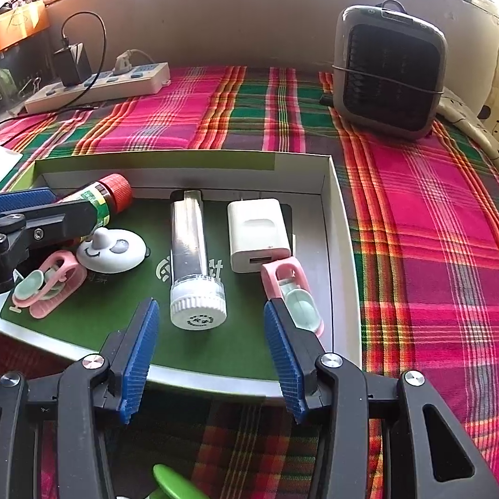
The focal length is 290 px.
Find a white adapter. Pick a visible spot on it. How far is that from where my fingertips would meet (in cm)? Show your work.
Where the fingertips would meet: pixel (211, 312), depth ≈ 12.9 cm
White adapter: pixel (258, 241), depth ≈ 15.3 cm
Forward = object depth - fingertip depth = 15.3 - 12.9 = 2.4 cm
Right of the fingertips ≈ 2.5 cm
Down from the fingertips ≈ -3.2 cm
Total distance = sqrt(forward^2 + right^2 + down^2) = sqrt(2.4^2 + 2.5^2 + (-3.2)^2) = 4.7 cm
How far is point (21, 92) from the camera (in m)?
0.49
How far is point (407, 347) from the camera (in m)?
0.12
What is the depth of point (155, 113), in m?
0.32
